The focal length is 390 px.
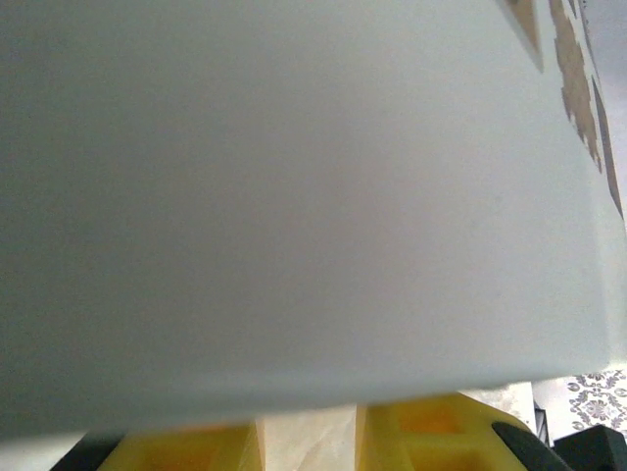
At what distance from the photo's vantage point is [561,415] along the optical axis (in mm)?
582

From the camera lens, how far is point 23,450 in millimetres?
89

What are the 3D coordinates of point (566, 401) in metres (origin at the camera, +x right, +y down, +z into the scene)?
(0.393, 0.246, 0.576)

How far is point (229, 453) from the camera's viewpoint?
0.055m

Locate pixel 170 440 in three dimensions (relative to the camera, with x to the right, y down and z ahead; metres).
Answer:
(-0.021, 0.031, 0.059)

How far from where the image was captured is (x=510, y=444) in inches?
2.24

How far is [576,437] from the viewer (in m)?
0.144

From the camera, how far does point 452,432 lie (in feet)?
0.213

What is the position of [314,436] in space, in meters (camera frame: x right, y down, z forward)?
(0.004, 0.088, 0.171)

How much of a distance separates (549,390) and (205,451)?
68.9 centimetres

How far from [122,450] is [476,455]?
0.053 meters

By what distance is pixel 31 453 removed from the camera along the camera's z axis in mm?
91

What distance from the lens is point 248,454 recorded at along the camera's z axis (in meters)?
0.062

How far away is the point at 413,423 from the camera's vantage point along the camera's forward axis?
0.070 meters
